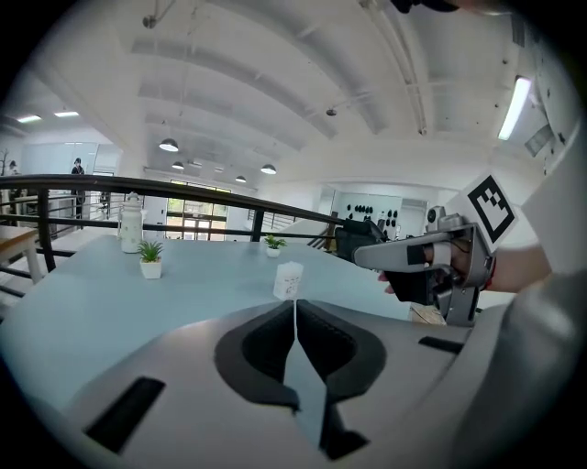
Answer this for the image: the cotton swab container at (288, 281) closer to the camera than the point at (258, 263)?
A. No
B. Yes
B
What distance is the point at (359, 158) from the camera at?
A. 10 feet
B. 7 feet
A
checking depth order, the point at (405, 132) or the point at (270, 154) nearer the camera?
A. the point at (405, 132)
B. the point at (270, 154)
A
In three-dimensional space, how far apart are the cotton swab container at (288, 281) and the point at (262, 255)?
A. 4 feet
B. 1 foot
C. 2 feet
D. 7 feet
B
Using depth, how far is the point at (270, 154) from the point at (241, 168)?
A. 2 feet
B. 3 feet
C. 6 feet
C
Out of the point at (262, 255) and the point at (241, 168), which is closer in?
A. the point at (262, 255)
B. the point at (241, 168)
A
The point at (258, 263) to the point at (319, 158), how far?
A. 15 feet
B. 139 feet
C. 66 feet
D. 31 feet
A
